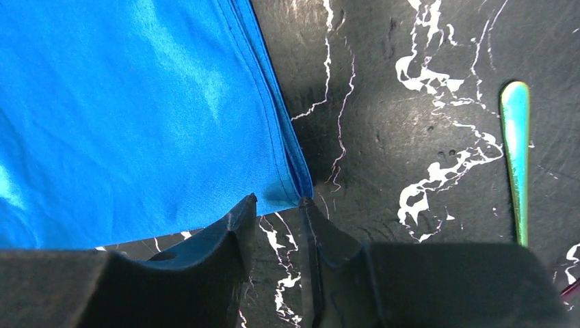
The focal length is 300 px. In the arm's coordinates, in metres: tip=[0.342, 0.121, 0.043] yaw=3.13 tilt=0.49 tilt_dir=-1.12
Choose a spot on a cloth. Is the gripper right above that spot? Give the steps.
Cloth: at (148, 132)
Spot straight below the gripper: (282, 187)
Gap right in the image ≈ -0.087 m
Gap up in the image ≈ 0.022 m
Image right, in the arm's axes = (cos(yaw), sin(yaw)) = (cos(3.13), sin(3.13)) = (-1.000, 0.012)
Image up, in the arm's axes = (-sin(yaw), cos(yaw)) = (-0.012, -1.000)
Move = gap right × image right + gap up × image up = -0.087 × (-1.000, 0.012) + 0.022 × (-0.012, -1.000) = (0.087, -0.023) m
Goal = tip + move = (0.342, 0.121) + (0.087, -0.023) = (0.429, 0.098) m
Distance to move = √(0.087² + (-0.023)²) = 0.090 m
Lined up (within 0.02 m)? 0.090 ≥ 0.02, so no
